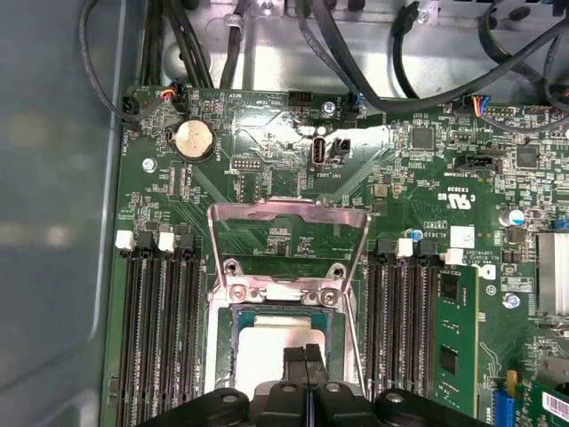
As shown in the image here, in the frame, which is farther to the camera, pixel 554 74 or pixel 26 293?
pixel 554 74

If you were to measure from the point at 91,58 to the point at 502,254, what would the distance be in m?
0.227

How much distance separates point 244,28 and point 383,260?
156mm

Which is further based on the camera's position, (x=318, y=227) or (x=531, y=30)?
(x=531, y=30)

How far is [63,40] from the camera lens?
0.138 metres

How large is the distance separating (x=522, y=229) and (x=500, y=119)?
61mm

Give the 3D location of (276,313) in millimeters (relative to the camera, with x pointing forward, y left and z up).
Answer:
(177, 3, -48)

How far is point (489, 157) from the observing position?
0.599 feet

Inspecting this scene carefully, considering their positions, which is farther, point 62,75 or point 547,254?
point 547,254

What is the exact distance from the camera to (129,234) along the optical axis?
167mm

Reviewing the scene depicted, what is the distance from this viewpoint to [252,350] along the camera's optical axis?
17.3 cm

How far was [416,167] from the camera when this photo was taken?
7.48 inches

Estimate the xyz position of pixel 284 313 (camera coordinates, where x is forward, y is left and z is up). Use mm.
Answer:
(177, -1, -48)

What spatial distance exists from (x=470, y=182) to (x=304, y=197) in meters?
0.091

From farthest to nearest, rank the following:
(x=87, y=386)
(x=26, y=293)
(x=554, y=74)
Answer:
(x=554, y=74) → (x=87, y=386) → (x=26, y=293)

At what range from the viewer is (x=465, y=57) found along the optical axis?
20.9cm

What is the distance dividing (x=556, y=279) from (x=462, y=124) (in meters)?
0.093

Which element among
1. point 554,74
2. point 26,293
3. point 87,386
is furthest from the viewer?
point 554,74

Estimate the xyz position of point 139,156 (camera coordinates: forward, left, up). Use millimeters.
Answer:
(187, 77, 33)

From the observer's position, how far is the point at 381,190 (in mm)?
187

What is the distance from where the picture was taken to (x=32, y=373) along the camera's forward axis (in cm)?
13.1

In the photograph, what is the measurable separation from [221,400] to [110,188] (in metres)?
0.129

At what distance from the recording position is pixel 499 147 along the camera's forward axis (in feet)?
0.628
